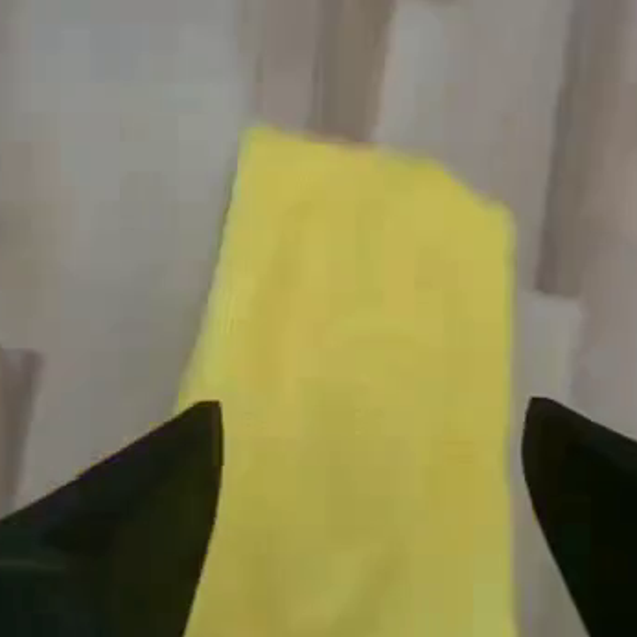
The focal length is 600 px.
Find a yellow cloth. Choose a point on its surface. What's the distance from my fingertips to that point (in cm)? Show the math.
Where the fingertips would meet: pixel (380, 429), depth ~ 10.9 cm
Yellow cloth: pixel (352, 361), depth ~ 19.6 cm
Ahead = object depth - fingertip depth = 19.6 - 10.9 = 8.7 cm
Right of the fingertips ~ -0.1 cm
Down from the fingertips ~ -0.7 cm
Straight-line distance = sqrt(ahead**2 + right**2 + down**2) = sqrt(8.7**2 + (-0.1)**2 + (-0.7)**2) = 8.7 cm
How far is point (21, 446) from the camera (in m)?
0.175
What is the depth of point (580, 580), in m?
0.087
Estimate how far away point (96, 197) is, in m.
0.182
